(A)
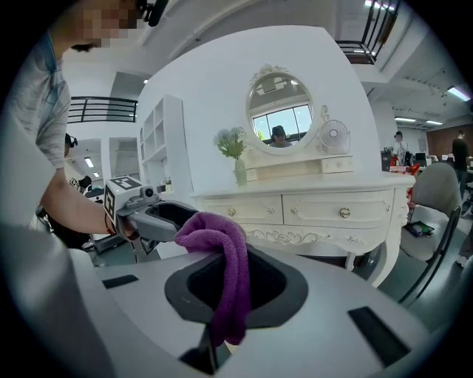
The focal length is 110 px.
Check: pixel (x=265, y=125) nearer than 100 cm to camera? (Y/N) Y
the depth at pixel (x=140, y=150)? roughly 142.5 cm
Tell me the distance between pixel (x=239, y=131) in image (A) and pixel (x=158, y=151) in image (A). roughly 115.1 cm
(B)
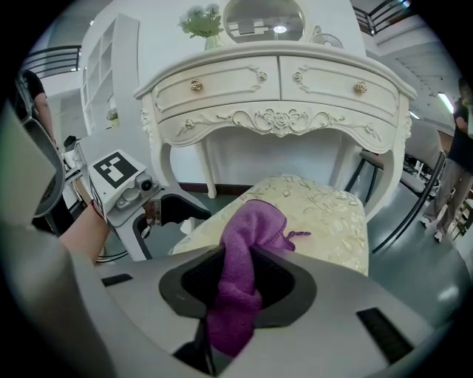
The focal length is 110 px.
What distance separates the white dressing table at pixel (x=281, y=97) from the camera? roughly 21.7 cm
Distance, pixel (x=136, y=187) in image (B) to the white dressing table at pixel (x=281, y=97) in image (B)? roughly 35.7 cm
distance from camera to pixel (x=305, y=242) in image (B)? roughly 12.3 cm
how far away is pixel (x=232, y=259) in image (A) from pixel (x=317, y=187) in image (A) roughly 32.7 cm
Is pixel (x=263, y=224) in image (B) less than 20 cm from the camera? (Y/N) Y
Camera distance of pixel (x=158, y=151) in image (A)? roughly 111.0 cm
